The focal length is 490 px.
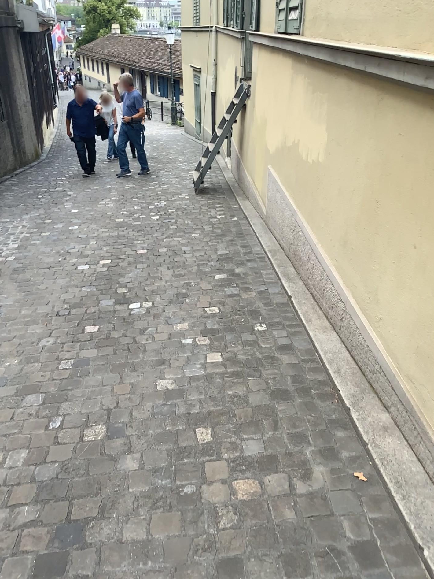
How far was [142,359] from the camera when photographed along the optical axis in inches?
104

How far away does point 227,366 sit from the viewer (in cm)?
254

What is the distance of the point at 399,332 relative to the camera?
6.44 feet

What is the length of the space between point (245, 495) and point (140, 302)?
1874 mm

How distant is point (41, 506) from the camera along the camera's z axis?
172 cm

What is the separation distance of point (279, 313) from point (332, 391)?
919mm

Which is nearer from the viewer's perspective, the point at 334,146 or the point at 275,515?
the point at 275,515

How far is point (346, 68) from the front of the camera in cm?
242

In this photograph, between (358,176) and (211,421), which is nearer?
(211,421)

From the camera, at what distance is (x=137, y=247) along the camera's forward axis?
4.57m

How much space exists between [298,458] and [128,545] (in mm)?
697

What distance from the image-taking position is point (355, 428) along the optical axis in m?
1.99

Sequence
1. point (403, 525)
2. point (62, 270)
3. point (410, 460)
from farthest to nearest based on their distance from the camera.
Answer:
point (62, 270) > point (410, 460) > point (403, 525)

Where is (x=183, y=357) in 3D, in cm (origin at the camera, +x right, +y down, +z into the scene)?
(-18, 37, 265)

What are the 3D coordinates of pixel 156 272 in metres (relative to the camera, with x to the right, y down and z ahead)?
(-0.49, -0.14, 3.92)

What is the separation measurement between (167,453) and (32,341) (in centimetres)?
135

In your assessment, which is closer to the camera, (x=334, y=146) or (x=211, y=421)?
(x=211, y=421)

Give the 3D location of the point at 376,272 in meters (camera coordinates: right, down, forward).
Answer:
(0.71, -0.07, 2.16)

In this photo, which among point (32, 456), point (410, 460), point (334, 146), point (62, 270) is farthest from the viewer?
point (62, 270)

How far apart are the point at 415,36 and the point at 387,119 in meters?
0.31

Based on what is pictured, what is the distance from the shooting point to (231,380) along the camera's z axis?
7.94 feet

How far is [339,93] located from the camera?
8.48ft

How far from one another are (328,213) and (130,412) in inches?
63.5
